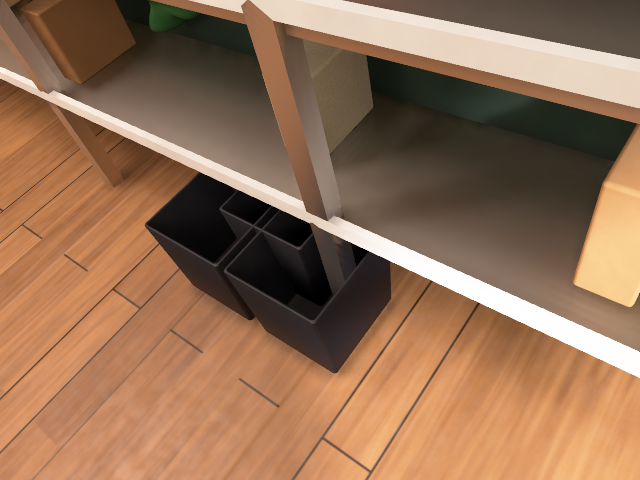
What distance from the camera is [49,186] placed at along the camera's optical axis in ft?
6.857

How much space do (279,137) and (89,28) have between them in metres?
0.736

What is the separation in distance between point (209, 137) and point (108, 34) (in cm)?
56.3

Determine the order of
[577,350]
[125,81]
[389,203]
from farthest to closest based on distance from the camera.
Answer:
[125,81]
[577,350]
[389,203]

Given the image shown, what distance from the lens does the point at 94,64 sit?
1692mm

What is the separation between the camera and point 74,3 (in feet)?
5.160

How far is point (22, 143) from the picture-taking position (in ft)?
7.574

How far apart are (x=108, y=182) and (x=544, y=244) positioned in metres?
1.564

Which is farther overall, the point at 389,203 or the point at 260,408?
the point at 260,408

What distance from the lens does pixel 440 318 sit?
142.7 cm

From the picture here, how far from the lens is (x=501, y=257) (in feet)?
3.459

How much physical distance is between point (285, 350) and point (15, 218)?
1.236 meters

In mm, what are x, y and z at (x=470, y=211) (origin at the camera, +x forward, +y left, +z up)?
(1138, -317, 60)

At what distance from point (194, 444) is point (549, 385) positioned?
2.846ft

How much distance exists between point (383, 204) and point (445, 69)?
1.737 feet

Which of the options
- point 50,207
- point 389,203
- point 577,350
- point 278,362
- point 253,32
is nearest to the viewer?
point 253,32

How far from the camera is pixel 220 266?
1300mm

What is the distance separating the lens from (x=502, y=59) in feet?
1.969

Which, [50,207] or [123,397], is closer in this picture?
[123,397]

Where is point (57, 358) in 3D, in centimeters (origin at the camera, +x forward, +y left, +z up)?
(158.1, 76.7, -34.6)

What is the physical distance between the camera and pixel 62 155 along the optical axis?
2.200 meters

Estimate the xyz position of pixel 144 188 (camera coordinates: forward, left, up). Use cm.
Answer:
(197.6, 64.1, 18.8)

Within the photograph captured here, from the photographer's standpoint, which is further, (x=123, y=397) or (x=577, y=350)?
(x=123, y=397)
